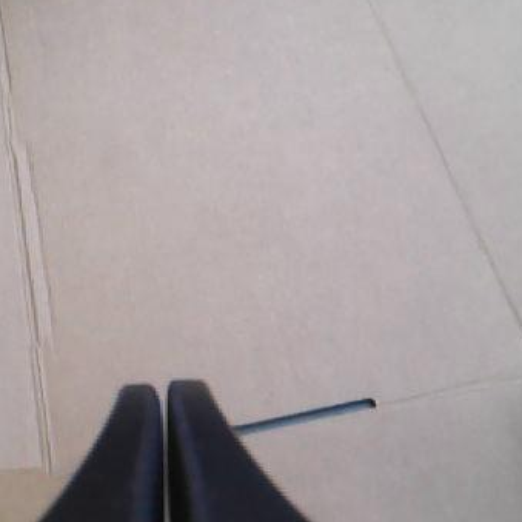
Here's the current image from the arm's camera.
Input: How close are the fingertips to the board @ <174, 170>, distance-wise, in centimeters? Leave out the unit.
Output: 20.3
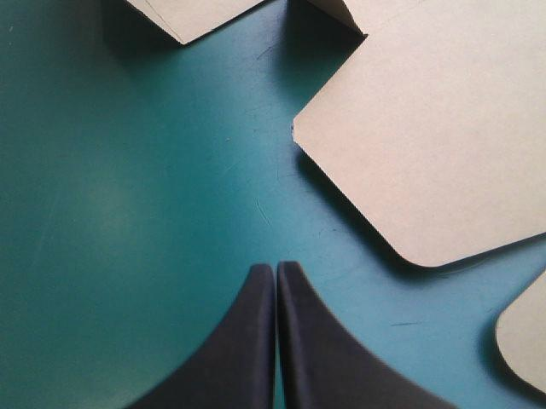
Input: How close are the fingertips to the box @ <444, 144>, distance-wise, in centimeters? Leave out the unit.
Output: 18.6
